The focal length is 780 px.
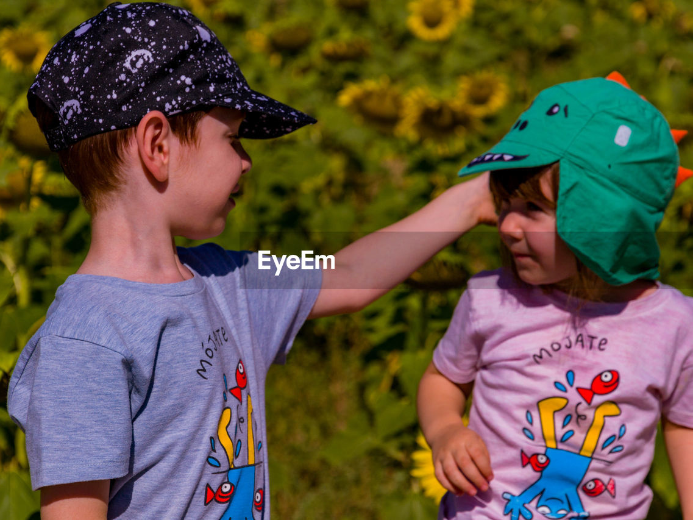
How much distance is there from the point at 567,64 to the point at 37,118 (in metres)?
3.98

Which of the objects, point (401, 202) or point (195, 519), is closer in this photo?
point (195, 519)

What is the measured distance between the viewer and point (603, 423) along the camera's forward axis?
1.11 meters

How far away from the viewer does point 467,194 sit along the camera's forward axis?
1.28 metres

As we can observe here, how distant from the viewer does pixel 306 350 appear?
2.78 m

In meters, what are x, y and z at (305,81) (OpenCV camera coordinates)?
(-0.17, -0.74, 3.24)

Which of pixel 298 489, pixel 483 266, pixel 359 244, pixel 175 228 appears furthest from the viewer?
pixel 483 266

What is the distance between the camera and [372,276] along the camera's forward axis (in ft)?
4.14

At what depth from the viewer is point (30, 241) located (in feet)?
6.70

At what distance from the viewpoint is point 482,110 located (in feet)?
9.91

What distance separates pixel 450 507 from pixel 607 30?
13.1ft

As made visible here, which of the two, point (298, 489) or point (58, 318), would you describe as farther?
point (298, 489)

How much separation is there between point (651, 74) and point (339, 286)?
10.8ft

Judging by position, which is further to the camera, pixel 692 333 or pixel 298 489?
pixel 298 489

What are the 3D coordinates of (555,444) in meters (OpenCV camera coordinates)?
(0.30, 0.27, 1.13)

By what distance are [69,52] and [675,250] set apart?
1.60 metres

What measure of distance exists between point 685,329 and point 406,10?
3.66 m

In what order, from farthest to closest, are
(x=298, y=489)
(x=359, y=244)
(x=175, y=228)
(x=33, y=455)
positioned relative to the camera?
(x=298, y=489) > (x=359, y=244) > (x=175, y=228) > (x=33, y=455)

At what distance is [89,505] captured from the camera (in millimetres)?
856

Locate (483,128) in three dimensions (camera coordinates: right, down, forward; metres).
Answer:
(0.48, -0.46, 2.70)

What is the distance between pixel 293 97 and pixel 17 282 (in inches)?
67.2

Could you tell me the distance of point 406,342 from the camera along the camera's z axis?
217cm

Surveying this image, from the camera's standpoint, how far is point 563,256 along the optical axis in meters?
1.12
